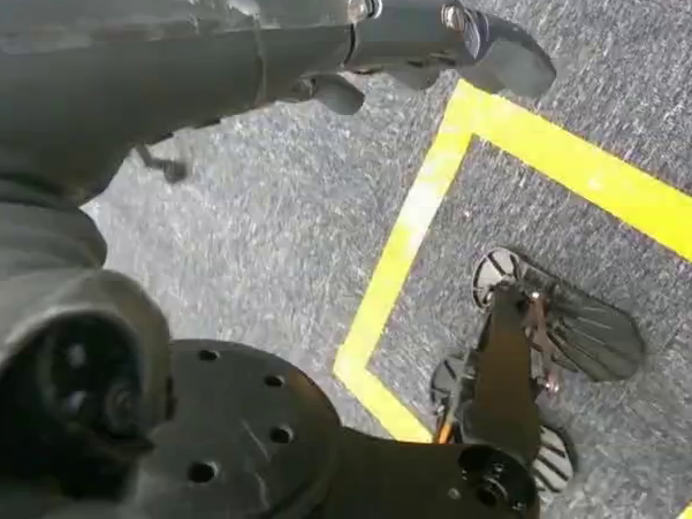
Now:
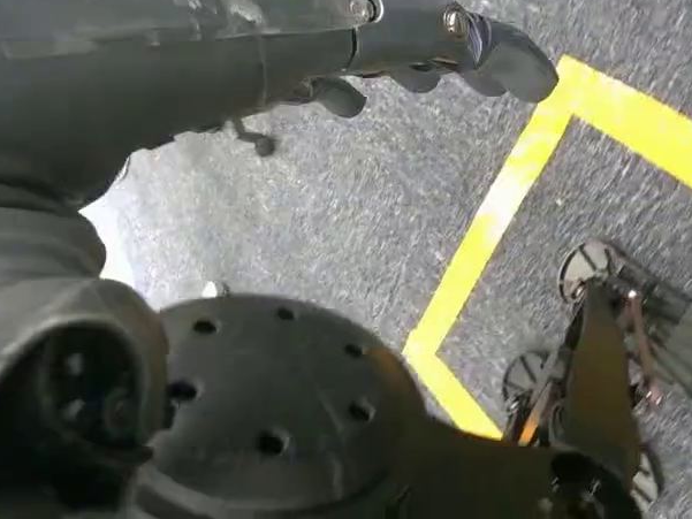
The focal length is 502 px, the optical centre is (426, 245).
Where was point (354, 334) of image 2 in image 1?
[273, 366]
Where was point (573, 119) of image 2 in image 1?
[474, 137]
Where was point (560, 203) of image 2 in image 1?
[468, 214]
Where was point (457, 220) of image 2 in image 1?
[375, 236]
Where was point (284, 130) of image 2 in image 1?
[194, 156]
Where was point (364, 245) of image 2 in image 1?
[286, 267]
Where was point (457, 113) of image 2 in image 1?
[367, 134]
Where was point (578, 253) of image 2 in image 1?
[488, 261]
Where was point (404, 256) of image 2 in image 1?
[327, 274]
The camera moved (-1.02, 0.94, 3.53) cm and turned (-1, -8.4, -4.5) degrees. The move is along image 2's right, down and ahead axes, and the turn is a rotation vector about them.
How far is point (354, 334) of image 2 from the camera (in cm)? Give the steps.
Match in image 1: (273, 366)
Lens distortion: small
Without the rotation = (273, 366) rotated by (1, 8.4, 4.5) degrees = (343, 344)
Disparity in x = 343 − 354 = -11 px
Pixels from centre = 343 − 426 = -83 px
Depth = (focal length × move right − pixels from centre × move ahead) / disparity = (502 × (-1.02) − (-83) × 3.53) / (-11) = (-512.04 − (-292.99)) / (-11) = -219.05 / (-11) = 19.9 cm
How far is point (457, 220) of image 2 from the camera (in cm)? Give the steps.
Match in image 1: (375, 236)
Lens distortion: small
Without the rotation = (375, 236) rotated by (1, 8.4, 4.5) degrees = (450, 226)
Disparity in x = 450 − 457 = -7 px, too small to triangulate
Depth ≈ 78.0 cm
